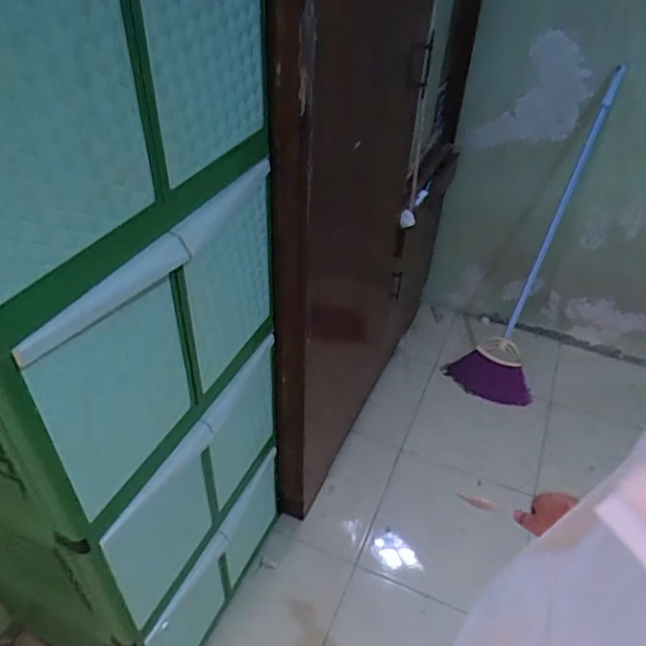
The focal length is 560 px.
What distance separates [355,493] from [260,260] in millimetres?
954

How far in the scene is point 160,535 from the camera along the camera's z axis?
100.3 cm

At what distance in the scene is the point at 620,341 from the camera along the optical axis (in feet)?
6.768

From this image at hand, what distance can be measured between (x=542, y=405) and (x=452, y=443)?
0.373 m

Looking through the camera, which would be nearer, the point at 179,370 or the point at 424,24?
the point at 179,370

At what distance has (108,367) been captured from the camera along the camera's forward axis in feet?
2.075

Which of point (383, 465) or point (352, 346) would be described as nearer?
point (383, 465)

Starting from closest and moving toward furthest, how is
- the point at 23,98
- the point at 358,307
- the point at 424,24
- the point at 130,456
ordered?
the point at 23,98 < the point at 130,456 < the point at 424,24 < the point at 358,307

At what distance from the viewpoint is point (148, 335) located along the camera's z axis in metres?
0.682

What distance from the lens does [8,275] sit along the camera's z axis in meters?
0.475

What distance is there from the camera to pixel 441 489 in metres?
1.642

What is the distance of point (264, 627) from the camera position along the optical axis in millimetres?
1300

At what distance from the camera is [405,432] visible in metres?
1.741

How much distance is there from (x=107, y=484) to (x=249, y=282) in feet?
1.177

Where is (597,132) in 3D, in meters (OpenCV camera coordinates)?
(0.821, -0.570, 1.662)

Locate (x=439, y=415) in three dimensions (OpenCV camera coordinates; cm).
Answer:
(37.9, 30.1, 180.4)

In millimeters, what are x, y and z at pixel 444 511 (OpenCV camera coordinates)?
(356, 553, 1627)

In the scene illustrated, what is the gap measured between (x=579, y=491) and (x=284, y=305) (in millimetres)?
1146

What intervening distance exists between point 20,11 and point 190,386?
1.705 ft

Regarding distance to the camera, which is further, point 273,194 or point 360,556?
point 360,556

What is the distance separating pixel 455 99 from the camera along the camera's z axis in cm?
159.5

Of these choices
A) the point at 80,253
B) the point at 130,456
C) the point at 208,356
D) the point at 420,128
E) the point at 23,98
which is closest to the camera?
the point at 23,98

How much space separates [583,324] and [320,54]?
1.702 meters
